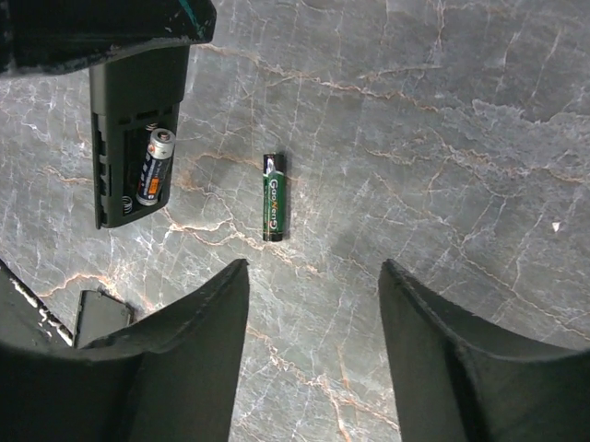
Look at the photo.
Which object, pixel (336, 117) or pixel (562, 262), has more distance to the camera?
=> Pixel (336, 117)
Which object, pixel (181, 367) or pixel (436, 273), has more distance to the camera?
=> Pixel (436, 273)
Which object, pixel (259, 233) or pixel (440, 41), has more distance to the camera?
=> Pixel (259, 233)
